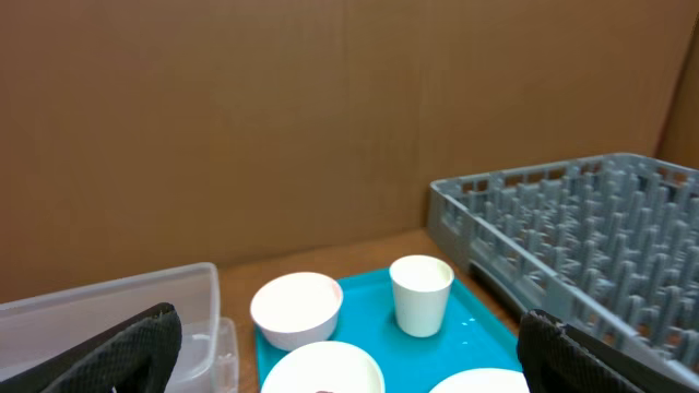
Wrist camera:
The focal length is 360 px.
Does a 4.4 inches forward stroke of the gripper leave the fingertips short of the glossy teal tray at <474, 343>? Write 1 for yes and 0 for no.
1
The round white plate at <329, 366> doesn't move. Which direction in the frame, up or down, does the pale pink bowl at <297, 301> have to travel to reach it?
down
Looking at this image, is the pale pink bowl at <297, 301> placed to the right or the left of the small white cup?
left
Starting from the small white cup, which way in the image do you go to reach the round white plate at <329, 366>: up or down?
down
